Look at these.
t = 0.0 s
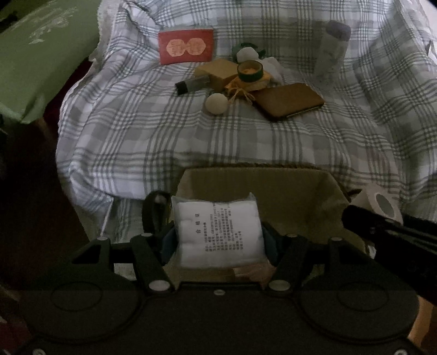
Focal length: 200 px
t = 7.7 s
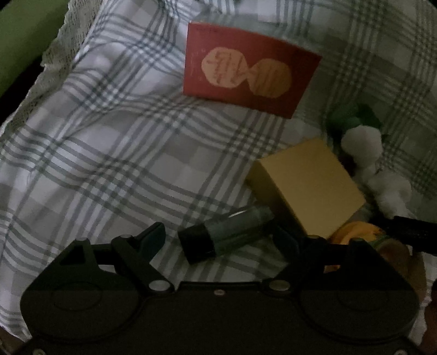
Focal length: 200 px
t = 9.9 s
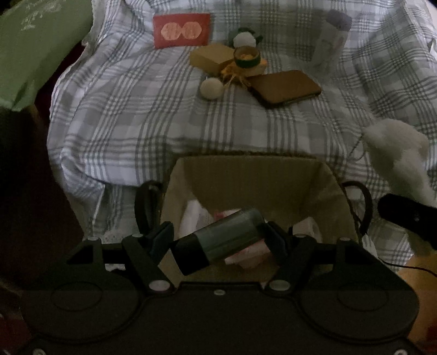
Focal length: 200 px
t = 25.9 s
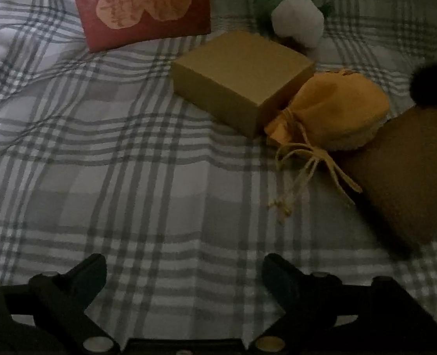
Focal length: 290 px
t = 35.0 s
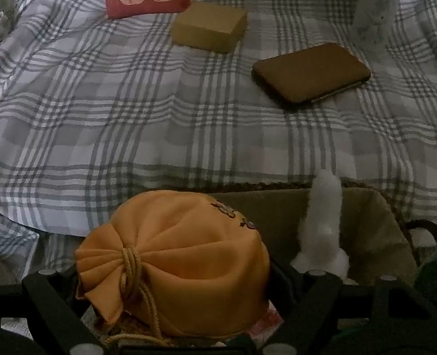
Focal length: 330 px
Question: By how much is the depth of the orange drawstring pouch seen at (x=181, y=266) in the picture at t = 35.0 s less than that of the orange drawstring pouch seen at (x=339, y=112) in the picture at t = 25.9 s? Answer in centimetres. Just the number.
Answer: 5.3

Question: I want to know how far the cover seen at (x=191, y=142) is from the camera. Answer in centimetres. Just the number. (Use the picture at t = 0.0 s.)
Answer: 29.6

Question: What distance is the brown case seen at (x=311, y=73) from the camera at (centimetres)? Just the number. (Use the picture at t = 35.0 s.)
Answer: 36.5

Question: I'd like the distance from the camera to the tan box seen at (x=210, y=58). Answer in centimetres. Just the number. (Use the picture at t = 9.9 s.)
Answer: 35.1

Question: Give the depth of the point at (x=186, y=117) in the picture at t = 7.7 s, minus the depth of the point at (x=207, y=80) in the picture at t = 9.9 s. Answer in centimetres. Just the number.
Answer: -10.4

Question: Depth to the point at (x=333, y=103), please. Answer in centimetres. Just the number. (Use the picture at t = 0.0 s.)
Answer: 38.8

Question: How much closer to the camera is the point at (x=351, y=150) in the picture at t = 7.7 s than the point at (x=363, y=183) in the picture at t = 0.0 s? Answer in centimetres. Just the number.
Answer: 8.1

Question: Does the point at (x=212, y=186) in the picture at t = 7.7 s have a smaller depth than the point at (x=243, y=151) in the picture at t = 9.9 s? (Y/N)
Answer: Y

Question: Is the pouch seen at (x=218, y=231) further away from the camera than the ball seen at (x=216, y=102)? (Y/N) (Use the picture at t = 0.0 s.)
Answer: N

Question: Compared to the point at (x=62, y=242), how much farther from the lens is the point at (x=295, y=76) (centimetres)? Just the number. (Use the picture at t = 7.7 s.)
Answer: 6.3

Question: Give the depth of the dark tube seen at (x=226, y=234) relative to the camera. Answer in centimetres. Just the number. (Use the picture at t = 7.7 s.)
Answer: 12.7

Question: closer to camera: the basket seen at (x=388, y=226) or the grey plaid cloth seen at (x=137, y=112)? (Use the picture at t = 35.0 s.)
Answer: basket

